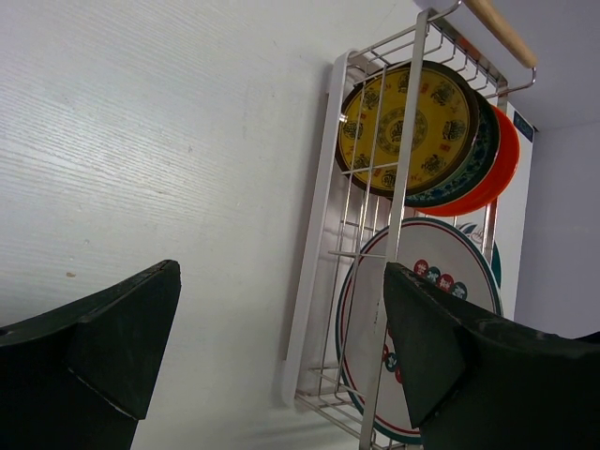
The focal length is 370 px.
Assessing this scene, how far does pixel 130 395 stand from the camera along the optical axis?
106mm

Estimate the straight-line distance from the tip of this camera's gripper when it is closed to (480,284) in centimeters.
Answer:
21.9

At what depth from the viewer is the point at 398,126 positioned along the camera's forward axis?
398mm

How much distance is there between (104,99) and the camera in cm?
31.1

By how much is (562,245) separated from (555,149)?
0.231 metres

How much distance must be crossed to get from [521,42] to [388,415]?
39.9cm

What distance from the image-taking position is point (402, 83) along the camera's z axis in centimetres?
39.7

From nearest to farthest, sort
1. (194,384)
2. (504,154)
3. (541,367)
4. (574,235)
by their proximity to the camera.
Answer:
1. (541,367)
2. (194,384)
3. (504,154)
4. (574,235)

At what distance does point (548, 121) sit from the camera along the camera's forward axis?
2.761 ft

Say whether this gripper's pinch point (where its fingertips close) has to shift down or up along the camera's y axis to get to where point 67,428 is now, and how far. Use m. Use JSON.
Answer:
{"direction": "down", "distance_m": 0.027}

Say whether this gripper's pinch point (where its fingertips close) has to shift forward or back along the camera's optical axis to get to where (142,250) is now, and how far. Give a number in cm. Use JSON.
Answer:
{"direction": "forward", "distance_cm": 18.3}

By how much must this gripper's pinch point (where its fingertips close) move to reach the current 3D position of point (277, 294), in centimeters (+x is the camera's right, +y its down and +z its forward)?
(-1.2, 5.9, 27.3)

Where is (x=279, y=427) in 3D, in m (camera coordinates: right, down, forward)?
(-0.015, 0.231, 0.427)

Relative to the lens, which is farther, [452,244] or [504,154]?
[504,154]

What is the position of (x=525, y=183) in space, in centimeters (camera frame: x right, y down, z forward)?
(52.9, -10.3, 83.0)

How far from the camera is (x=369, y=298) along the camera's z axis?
14.72 inches

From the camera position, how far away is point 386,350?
0.346 m

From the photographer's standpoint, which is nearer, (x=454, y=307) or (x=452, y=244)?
(x=454, y=307)

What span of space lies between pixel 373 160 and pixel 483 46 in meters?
0.206

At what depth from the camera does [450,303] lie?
0.322ft

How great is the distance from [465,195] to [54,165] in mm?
384

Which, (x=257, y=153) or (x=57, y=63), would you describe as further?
(x=257, y=153)

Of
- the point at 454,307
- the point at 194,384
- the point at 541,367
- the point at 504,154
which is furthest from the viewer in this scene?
the point at 504,154

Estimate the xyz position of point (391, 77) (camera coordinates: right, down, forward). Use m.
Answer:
(0.109, -0.167, 0.404)

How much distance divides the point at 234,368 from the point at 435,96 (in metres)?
0.357

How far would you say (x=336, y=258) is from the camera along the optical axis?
18.10 inches

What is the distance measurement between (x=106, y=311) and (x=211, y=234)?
0.926ft
